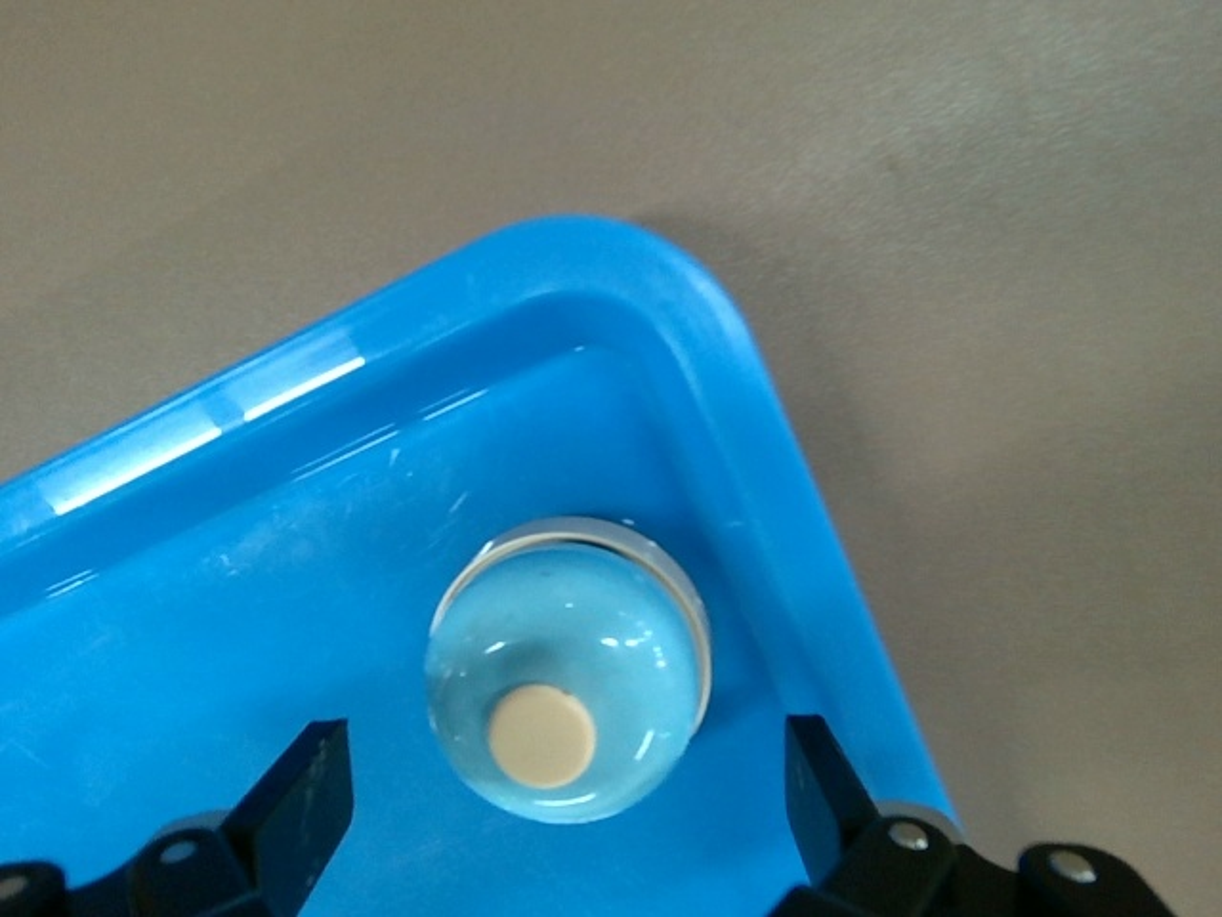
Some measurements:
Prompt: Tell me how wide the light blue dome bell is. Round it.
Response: 2 in

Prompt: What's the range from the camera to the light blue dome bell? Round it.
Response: 5 in

